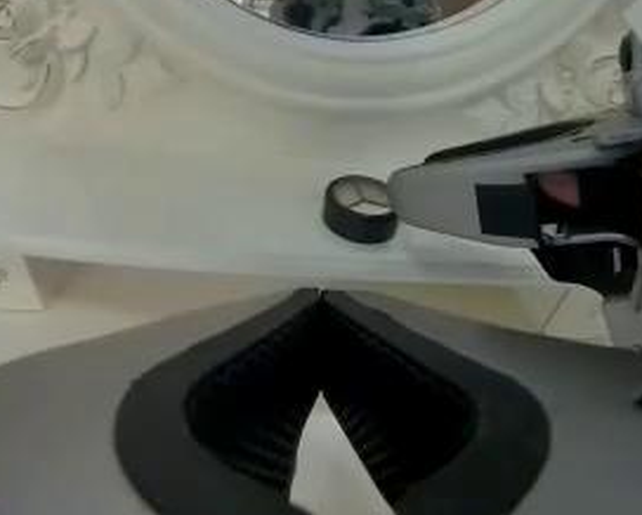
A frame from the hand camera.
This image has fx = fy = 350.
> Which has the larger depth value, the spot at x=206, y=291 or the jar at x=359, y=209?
the spot at x=206, y=291
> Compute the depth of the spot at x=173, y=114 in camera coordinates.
roughly 24.3 cm
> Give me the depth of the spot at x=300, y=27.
roughly 21.8 cm
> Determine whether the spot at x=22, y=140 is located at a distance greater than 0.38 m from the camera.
no
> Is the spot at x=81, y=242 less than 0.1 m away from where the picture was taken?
no
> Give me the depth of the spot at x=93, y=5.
roughly 18.0 cm
